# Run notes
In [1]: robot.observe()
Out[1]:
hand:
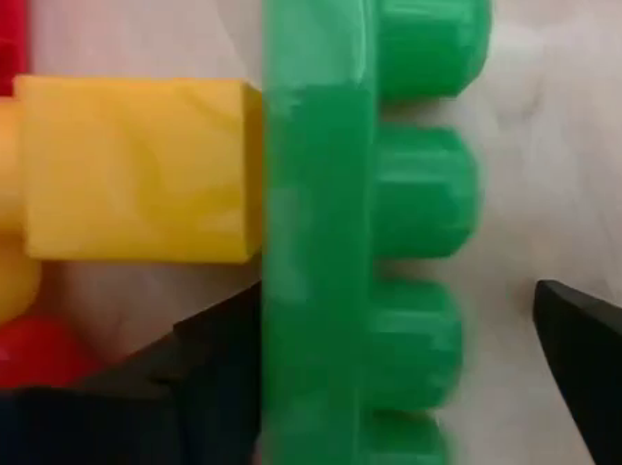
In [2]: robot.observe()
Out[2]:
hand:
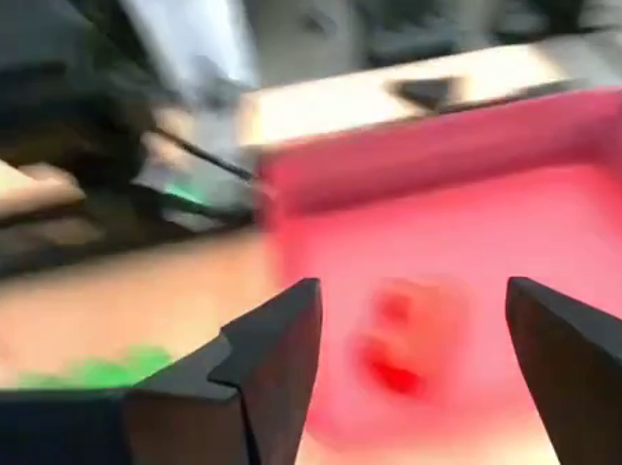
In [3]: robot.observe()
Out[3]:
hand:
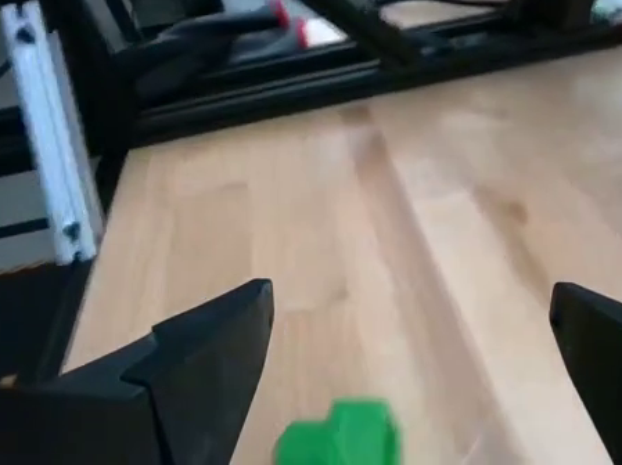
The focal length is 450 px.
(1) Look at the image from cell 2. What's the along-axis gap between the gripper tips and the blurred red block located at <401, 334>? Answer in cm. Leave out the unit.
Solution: 11.1
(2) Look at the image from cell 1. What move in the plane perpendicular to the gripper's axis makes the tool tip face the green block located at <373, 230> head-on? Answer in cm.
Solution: 1.1 to the left; 2.7 up
